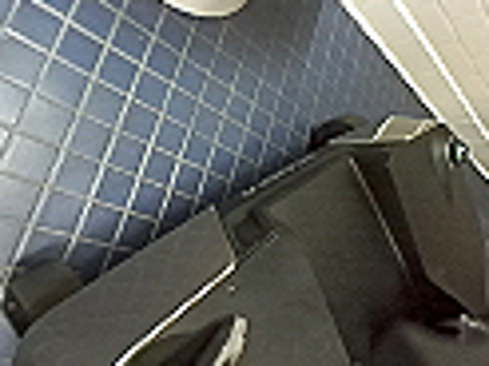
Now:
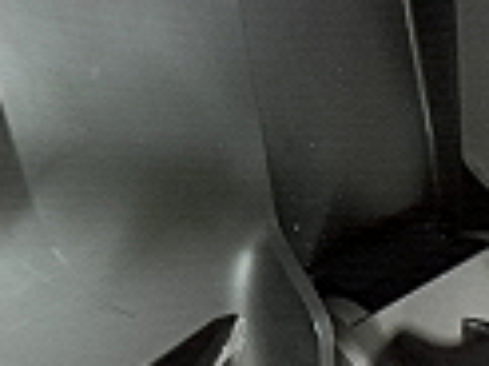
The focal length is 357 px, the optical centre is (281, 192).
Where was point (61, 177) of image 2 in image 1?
out of view
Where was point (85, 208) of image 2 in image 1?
out of view
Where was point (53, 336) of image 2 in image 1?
out of view
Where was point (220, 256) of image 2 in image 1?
out of view
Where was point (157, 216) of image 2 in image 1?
out of view
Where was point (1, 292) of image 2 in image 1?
out of view
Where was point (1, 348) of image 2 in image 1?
out of view
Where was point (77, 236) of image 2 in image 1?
out of view
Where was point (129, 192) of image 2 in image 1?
out of view
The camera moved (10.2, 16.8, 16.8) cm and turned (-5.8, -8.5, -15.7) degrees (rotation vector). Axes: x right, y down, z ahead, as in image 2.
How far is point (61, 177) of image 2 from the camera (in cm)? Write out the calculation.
Match in image 1: out of view, so can't triangulate
Estimated depth ≈ 17.0 cm
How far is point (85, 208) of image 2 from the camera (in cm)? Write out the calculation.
Match in image 1: out of view, so can't triangulate
Estimated depth ≈ 17.8 cm
